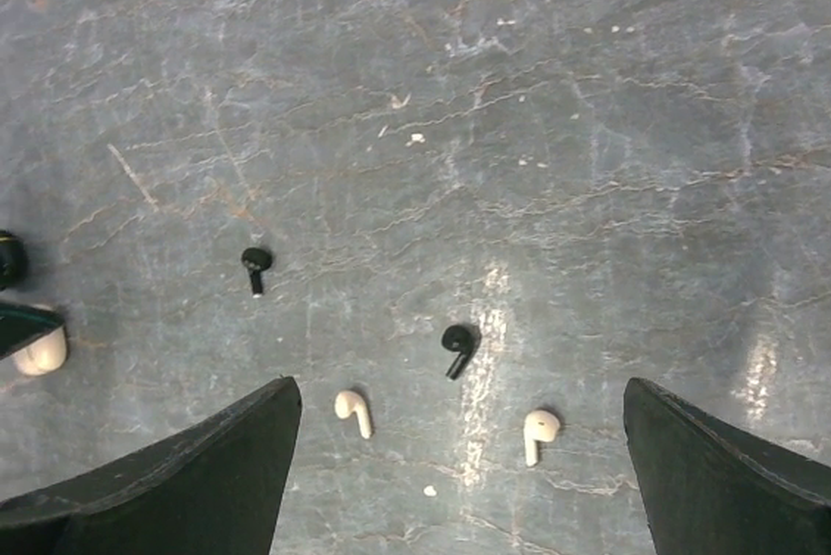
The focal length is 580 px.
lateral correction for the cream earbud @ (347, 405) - Left: 2.7 inches.
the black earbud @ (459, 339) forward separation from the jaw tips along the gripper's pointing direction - 4.4 inches.
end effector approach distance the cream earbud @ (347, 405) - 3.9 inches.
